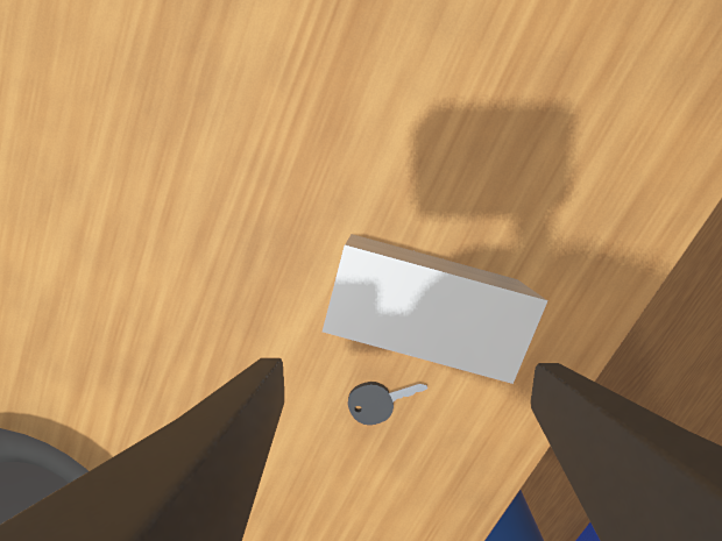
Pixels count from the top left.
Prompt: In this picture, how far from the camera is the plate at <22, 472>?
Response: About 8.4 inches.

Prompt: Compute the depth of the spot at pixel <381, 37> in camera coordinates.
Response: About 6.0 inches.

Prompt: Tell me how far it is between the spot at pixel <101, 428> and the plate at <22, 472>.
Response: About 2.3 inches.

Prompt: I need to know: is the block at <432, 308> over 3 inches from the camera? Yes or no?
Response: Yes.

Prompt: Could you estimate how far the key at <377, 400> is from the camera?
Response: About 7.4 inches.

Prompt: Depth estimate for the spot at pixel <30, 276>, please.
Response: About 7.3 inches.

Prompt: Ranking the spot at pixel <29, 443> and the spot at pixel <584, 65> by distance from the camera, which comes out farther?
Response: The spot at pixel <29, 443>.

